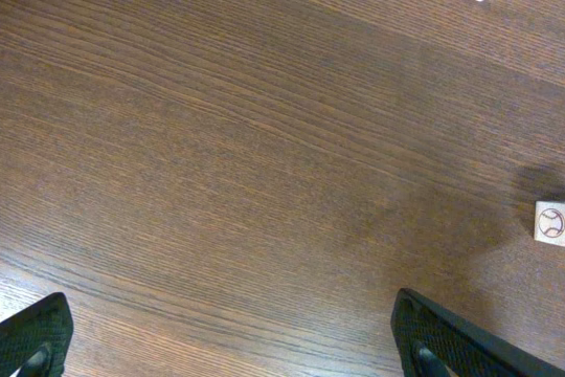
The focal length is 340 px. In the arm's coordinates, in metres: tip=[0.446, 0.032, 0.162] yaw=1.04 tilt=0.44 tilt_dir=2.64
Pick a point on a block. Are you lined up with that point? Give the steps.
Block: at (550, 234)
Where the gripper would land: (235, 229)
Offset right in the image ≈ 0.233 m
Offset up in the image ≈ 0.001 m
Image right, in the arm's axes = (cos(yaw), sin(yaw)) = (cos(1.04), sin(1.04)) = (0.506, 0.862)
Image up, in the arm's axes = (-sin(yaw), cos(yaw)) = (-0.862, 0.506)
Move = offset right · image right + offset up · image up = 0.233 · (0.506, 0.862) + 0.001 · (-0.862, 0.506) = (0.117, 0.201) m
Goal = tip + move = (0.446, 0.032) + (0.117, 0.201) = (0.563, 0.233) m
Distance to move = √(0.117² + 0.201²) = 0.233 m
Lined up (within 0.02 m)? 0.233 ≥ 0.02, so no
